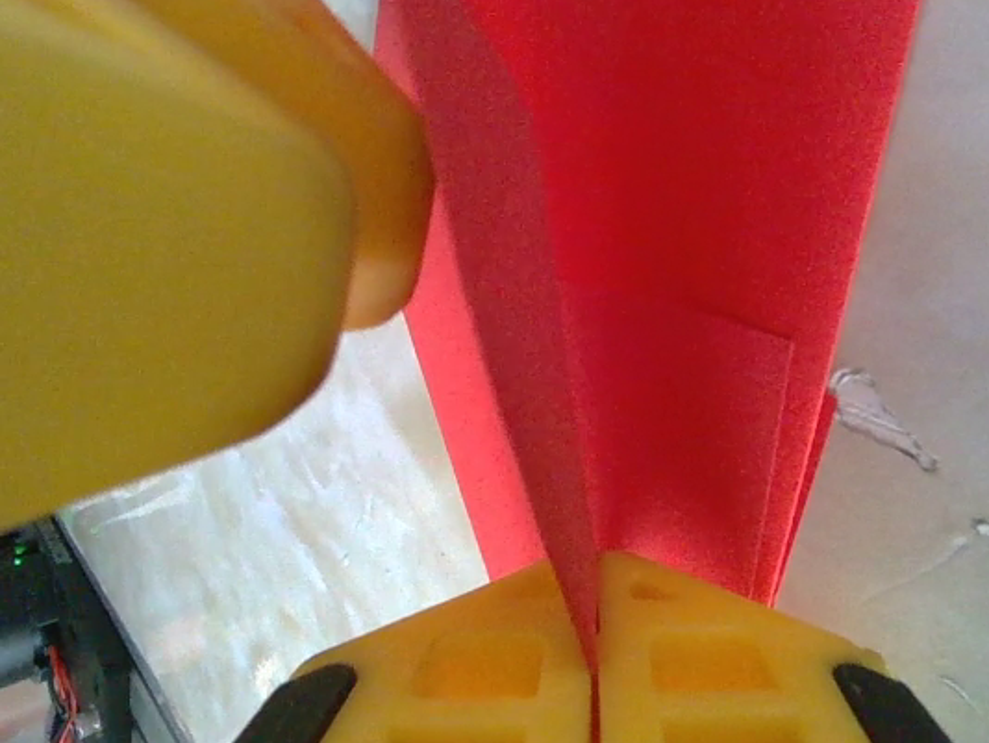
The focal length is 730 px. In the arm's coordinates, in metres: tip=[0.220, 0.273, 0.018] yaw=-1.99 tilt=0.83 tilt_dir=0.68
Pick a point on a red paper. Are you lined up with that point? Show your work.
Red paper: pixel (697, 23)
Where the gripper would land if lowered vertically: (644, 565)
Error right in the image ≈ 0.008 m
Error up in the image ≈ 0.069 m
Image right, in the arm's axes = (cos(yaw), sin(yaw)) = (cos(-1.99), sin(-1.99)) = (-0.407, -0.913)
Image up, in the arm's axes = (-sin(yaw), cos(yaw)) = (0.913, -0.407)
Move = error right · image right + error up · image up = 0.008 · (-0.407, -0.913) + 0.069 · (0.913, -0.407) = (0.060, -0.035) m
New position = tip + move = (0.220, 0.273) + (0.060, -0.035) = (0.280, 0.238) m
Distance to move = √(0.060² + (-0.035)²) = 0.069 m
Lined up (within 0.02 m)? 0.069 ≥ 0.02, so no
